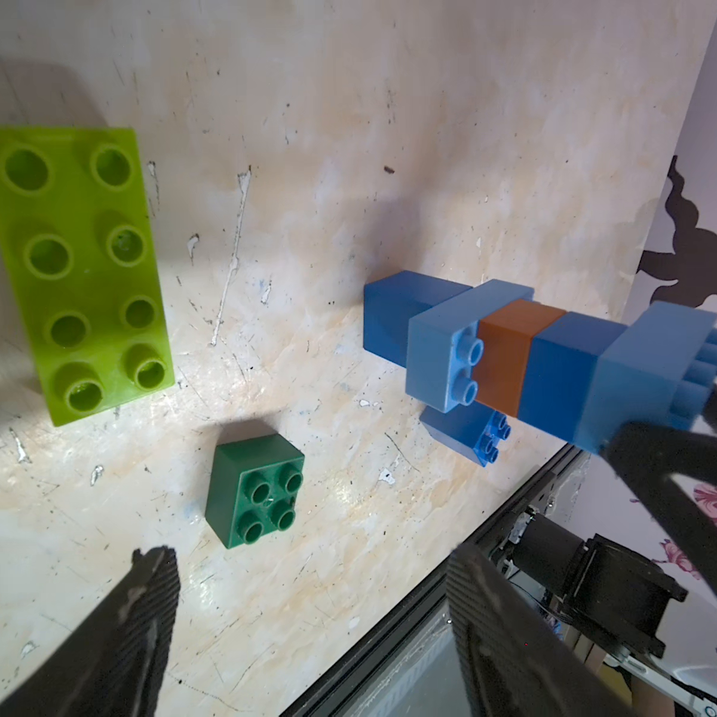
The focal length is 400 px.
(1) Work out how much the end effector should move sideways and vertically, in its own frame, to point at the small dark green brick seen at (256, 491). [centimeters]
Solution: 2.0 cm left, 2.7 cm down
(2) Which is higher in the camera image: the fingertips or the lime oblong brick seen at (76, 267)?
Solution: The lime oblong brick seen at (76, 267)
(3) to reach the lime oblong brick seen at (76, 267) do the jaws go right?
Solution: No
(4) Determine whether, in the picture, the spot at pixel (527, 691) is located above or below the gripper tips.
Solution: Below
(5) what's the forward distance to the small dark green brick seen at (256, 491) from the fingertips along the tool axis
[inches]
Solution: 2.0 in
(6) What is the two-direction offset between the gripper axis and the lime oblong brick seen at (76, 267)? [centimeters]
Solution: 5.3 cm left, 6.1 cm up
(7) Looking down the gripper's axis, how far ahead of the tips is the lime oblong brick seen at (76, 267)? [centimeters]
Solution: 2.7 cm
